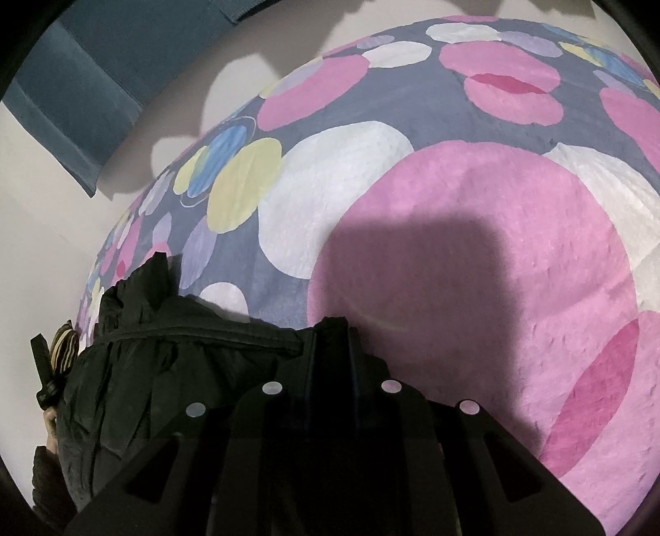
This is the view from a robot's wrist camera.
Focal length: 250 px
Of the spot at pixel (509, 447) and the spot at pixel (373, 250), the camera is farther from the spot at pixel (373, 250).
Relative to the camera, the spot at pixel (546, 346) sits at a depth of 65 mm.
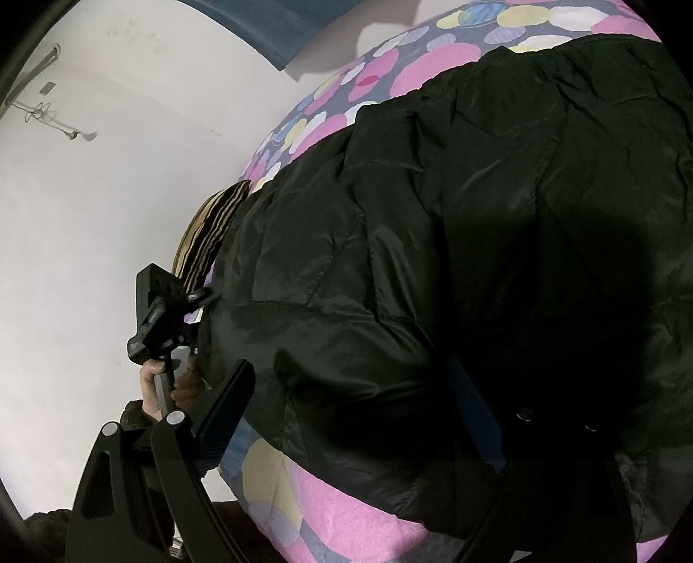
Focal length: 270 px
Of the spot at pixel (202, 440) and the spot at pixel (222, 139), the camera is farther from the spot at pixel (222, 139).
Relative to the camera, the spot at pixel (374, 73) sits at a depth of 378 mm.
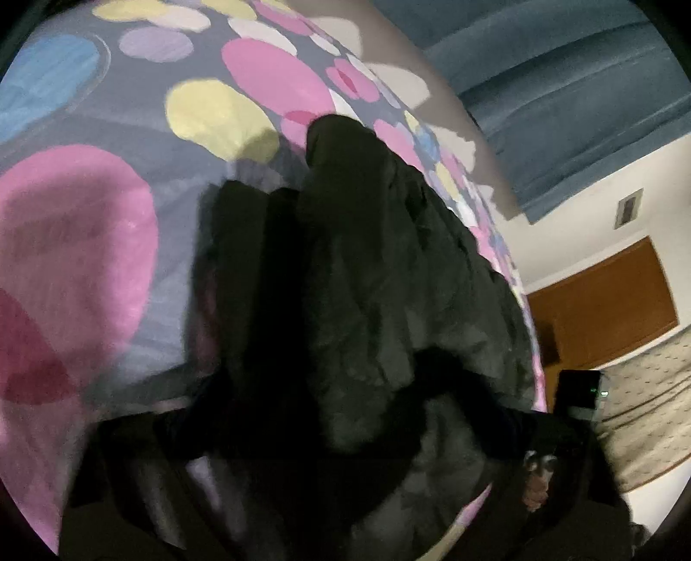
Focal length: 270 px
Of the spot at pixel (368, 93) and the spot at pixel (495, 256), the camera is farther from the spot at pixel (495, 256).
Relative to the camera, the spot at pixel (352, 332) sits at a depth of 85 mm.
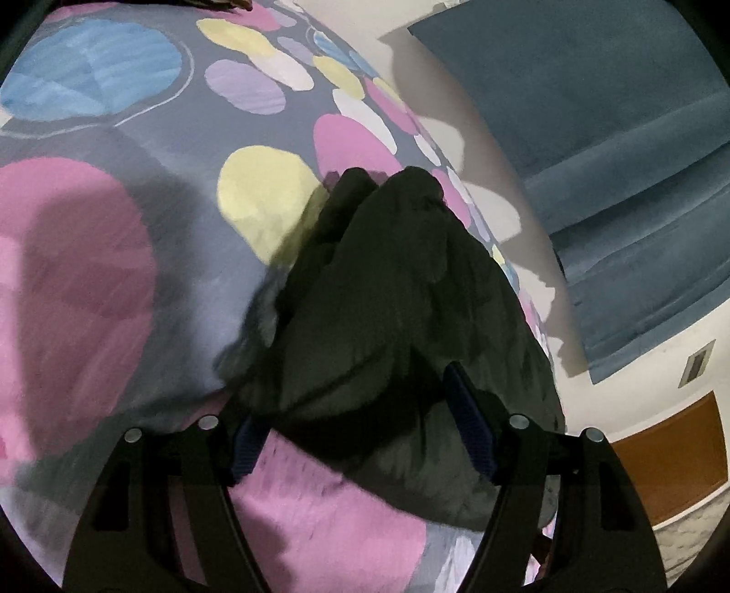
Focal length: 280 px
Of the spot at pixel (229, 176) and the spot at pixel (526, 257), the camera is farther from the spot at pixel (526, 257).
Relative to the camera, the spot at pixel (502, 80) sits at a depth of 419 mm.
